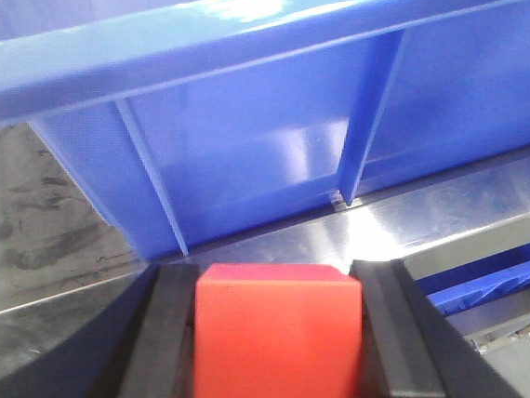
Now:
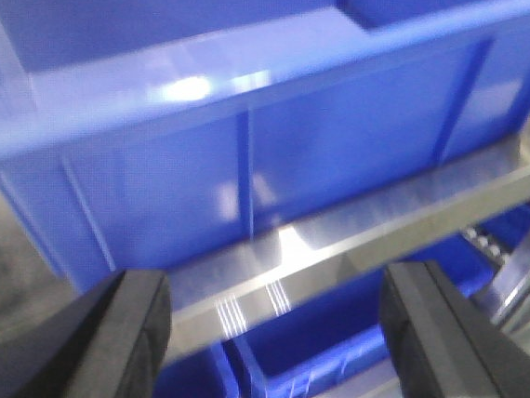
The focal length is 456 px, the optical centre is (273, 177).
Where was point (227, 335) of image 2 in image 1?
hidden
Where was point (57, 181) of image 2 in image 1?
[107, 123]
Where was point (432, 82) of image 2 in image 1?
out of view
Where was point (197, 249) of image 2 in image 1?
[278, 211]
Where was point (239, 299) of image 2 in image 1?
hidden
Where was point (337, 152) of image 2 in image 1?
[485, 103]
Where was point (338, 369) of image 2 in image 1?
hidden
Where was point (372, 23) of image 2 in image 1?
out of view
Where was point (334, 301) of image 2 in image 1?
hidden
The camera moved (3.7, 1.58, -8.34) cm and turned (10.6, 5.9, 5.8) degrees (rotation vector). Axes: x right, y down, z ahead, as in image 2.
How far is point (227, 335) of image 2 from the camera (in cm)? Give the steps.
In image 1: hidden, so can't triangulate
Estimated depth ≈ 35.3 cm
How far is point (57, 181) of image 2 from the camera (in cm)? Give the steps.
In image 1: (107, 123)
Lens distortion: small
With the camera's turn undone = (107, 123) rotated by (-10.6, -5.9, -5.8) degrees = (51, 227)
Disparity in y = 227 - 181 = 46 px
Pixels from centre = 227 - 177 = 50 px
Depth = (focal length * move down - pixels from centre * move ahead) / disparity = (456 * 1.58 - 50 * (-8.34)) / 46 = (720.48 - (-417)) / 46 = 1137.48 / 46 = 24.7 cm
